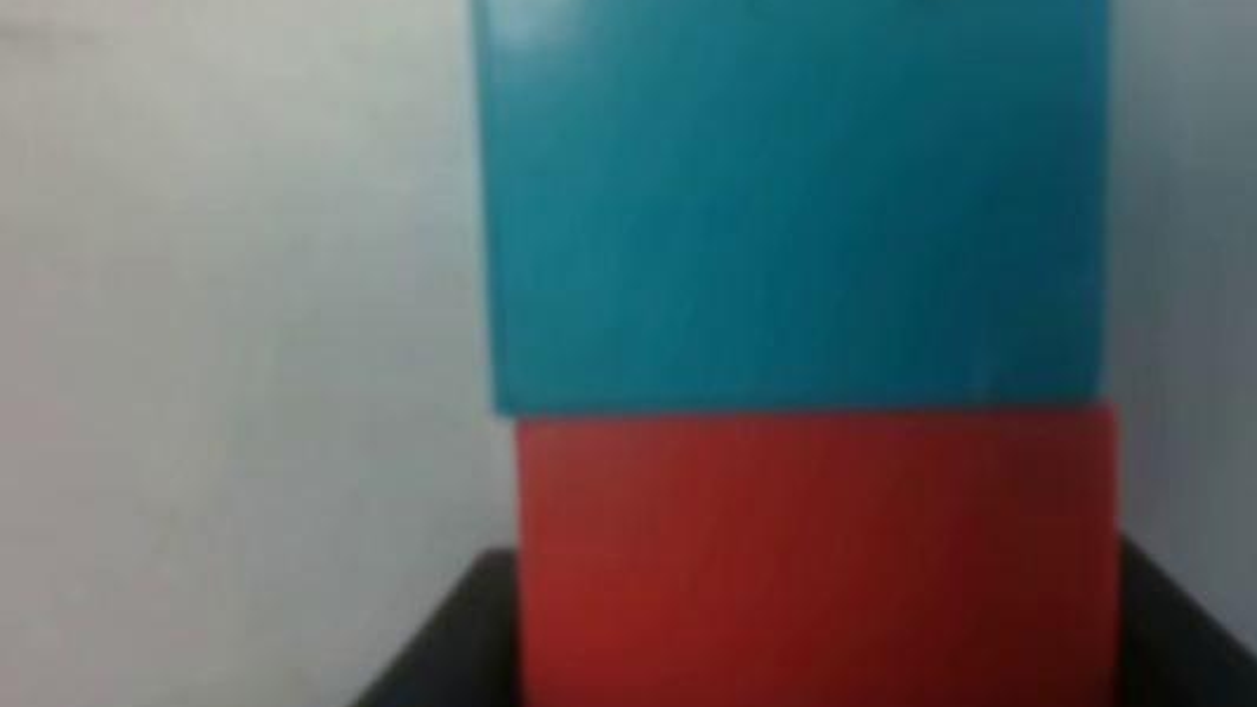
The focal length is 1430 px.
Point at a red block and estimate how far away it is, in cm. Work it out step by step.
Pixel: (819, 609)
Edge pixels: (520, 611), (1116, 611)
Span in pixels = 1116 − 520 = 596 px
Real span ≈ 4.2 cm
Depth = focal length × real span / span in pixels = 1430 × 4.2 / 596 = 10.1 cm
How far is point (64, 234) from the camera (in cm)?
12.4
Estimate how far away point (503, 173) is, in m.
0.09
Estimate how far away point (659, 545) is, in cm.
10.1
